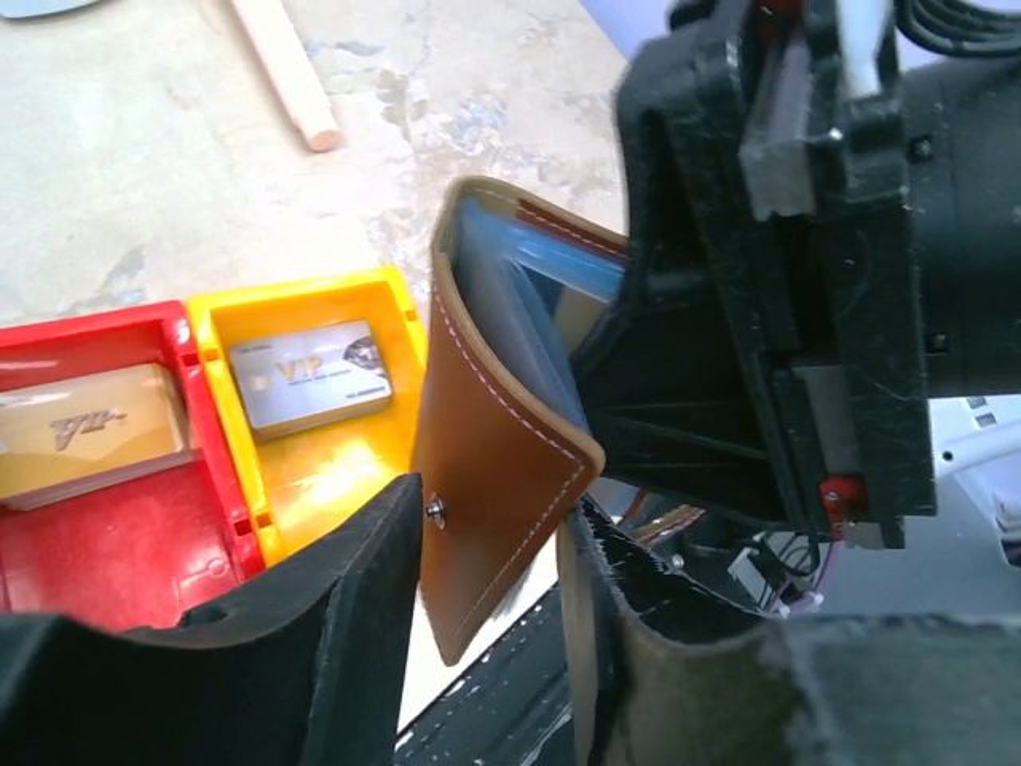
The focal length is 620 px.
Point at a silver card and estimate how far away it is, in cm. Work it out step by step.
Pixel: (313, 379)
Opposite edges: (299, 332), (323, 423)
Apparent size = sqrt((323 - 299)^2 + (423 - 332)^2) = 94 px
True size ≈ 5.8 cm
Depth = focal length * true size / apparent size = 620 * 5.8 / 94 = 38.3 cm
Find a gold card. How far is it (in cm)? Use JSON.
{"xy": [80, 425], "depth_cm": 31.8}
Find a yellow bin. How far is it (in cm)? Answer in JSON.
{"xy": [343, 473], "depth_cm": 39.4}
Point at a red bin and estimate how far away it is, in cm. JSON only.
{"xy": [128, 551], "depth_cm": 33.2}
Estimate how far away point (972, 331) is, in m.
0.09
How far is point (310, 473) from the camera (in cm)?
38.6
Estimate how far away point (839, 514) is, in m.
0.12
